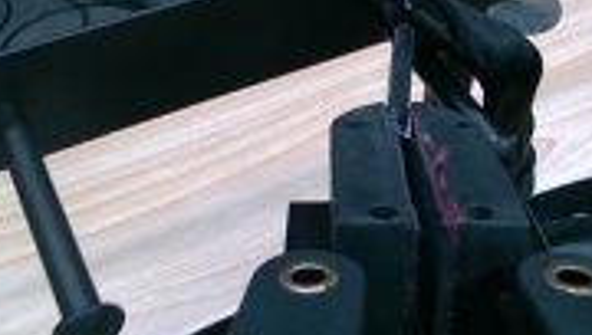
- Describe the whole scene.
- A pair of dark gripper jaws with round holes fills the lower right of the view, with a reddish mark on one of them. Behind them is a pale wood-grain surface, with a large black object across the upper left. A dark rod with a wider, rounded end stands out at the left.
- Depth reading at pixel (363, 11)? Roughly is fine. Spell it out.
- One hundred fourteen millimetres.
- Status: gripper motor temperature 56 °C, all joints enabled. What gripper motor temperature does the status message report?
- 56 °C
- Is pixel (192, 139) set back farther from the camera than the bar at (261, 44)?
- Yes.
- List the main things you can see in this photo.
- Gripper jaws, dark rods, a black panel, a wood-grain surface
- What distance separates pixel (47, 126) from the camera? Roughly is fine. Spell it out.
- One hundred sixteen millimetres.
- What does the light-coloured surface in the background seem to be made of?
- It seems to be made of wood, or a material with a wood-grain finish.
